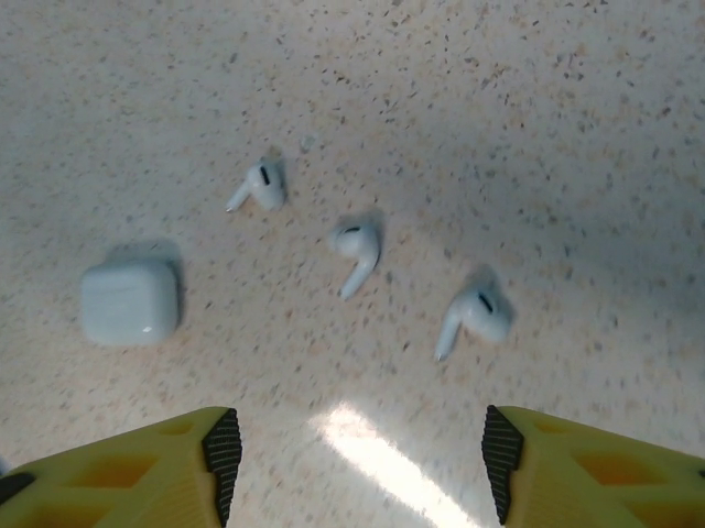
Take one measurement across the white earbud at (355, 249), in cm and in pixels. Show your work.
True size: about 2.6 cm
Endpoints: (350, 225), (362, 283)
Apparent size = sqrt((362 - 350)^2 + (283 - 225)^2) = 59 px
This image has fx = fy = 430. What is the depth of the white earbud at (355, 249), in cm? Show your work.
Distance = focal length * true size / apparent size = 430 * 2.6 / 59 = 18.9 cm
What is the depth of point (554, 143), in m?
0.159
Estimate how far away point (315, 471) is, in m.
0.196
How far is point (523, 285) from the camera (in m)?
0.163
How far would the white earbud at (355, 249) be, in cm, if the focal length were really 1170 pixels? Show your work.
Distance = focal length * true size / apparent size = 1170 * 2.6 / 59 = 51.6 cm
